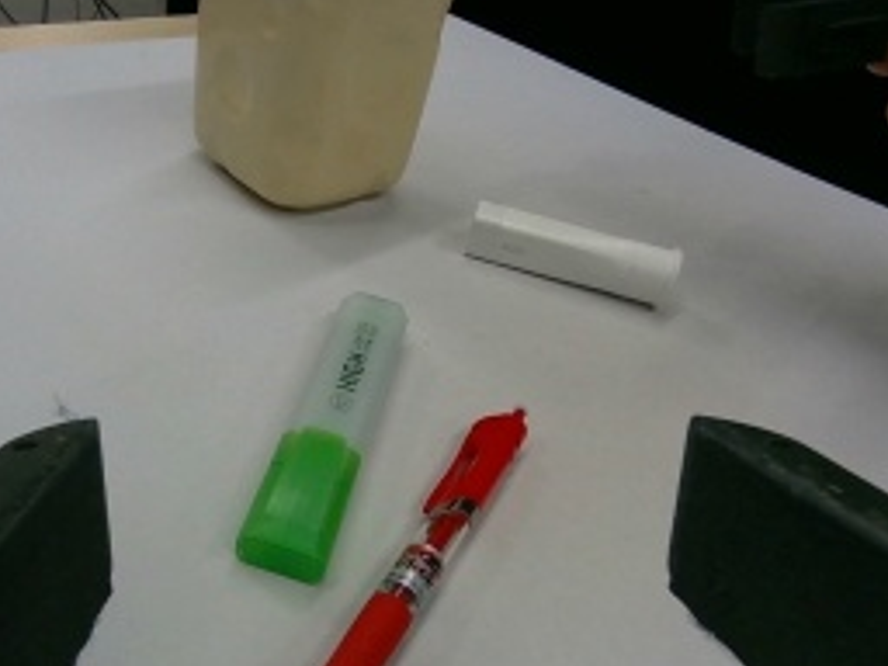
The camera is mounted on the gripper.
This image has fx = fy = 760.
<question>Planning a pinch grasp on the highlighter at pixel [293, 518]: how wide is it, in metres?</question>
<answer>0.022 m</answer>
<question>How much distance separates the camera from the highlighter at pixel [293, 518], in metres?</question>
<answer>0.193 m</answer>
